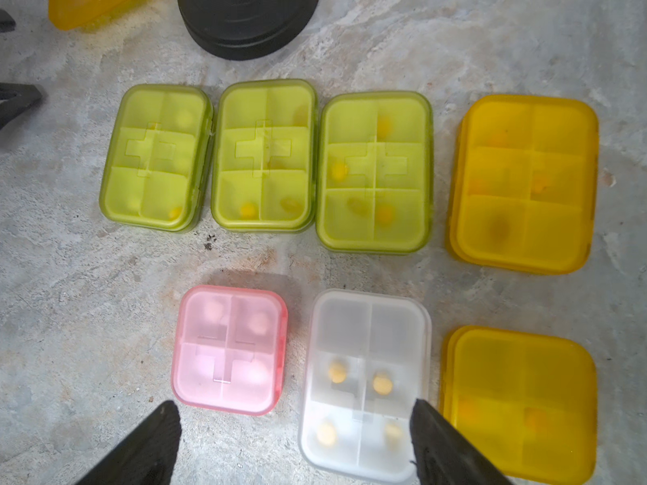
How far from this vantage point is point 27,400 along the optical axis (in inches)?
6.82

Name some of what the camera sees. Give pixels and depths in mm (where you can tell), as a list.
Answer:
- clear pillbox [366,386]
- pink pillbox [228,350]: 160 mm

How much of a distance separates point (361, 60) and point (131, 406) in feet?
0.96

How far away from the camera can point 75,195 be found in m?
0.20

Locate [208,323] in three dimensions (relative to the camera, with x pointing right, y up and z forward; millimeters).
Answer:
(-74, -49, 163)

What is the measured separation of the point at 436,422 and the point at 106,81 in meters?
0.32

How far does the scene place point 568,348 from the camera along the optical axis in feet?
0.54

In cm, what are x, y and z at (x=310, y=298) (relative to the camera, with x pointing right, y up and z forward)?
(-1.0, -3.7, 18.8)

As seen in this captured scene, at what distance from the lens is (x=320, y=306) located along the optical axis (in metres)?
0.17

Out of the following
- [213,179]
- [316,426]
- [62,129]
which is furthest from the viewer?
[62,129]

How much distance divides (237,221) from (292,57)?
0.14 metres

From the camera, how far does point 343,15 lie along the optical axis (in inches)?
8.94

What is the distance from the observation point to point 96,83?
22.1cm

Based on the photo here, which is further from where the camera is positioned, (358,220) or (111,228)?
(111,228)

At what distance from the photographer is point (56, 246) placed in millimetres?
194

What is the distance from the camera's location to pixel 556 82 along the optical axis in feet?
0.70

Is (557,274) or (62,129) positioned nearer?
(557,274)

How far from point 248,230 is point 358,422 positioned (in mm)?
129
